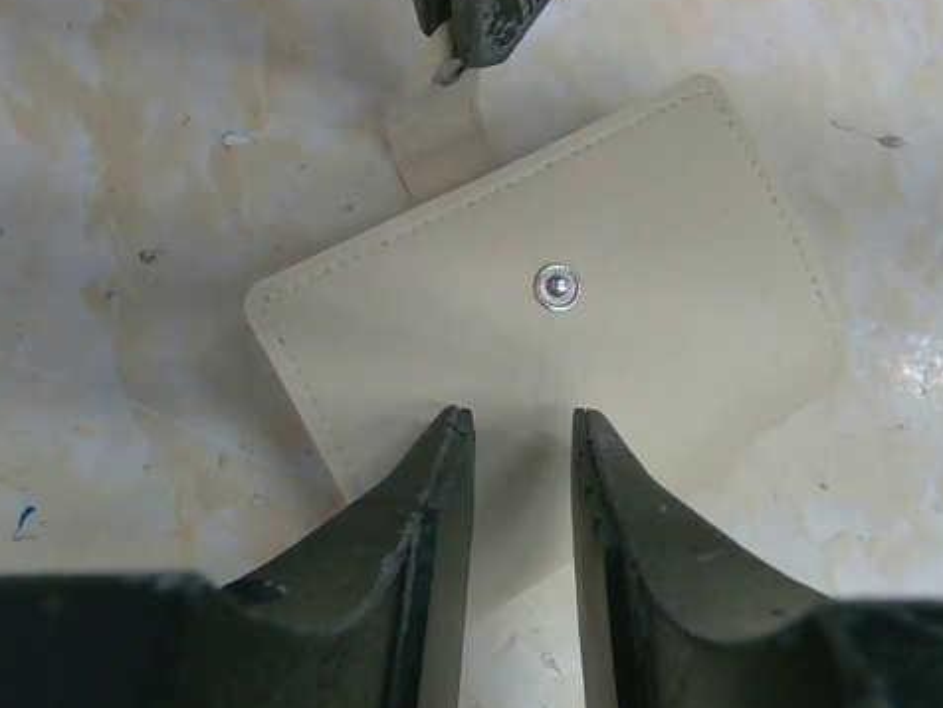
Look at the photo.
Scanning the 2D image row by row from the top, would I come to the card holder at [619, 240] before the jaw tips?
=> Yes.
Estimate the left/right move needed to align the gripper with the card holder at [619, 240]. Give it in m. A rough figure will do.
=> Right: 0.02 m.
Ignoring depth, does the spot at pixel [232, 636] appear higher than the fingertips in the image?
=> No.
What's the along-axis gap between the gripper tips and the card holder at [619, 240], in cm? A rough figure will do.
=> 4 cm.
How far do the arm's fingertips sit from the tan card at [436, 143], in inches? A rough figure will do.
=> 3 in.
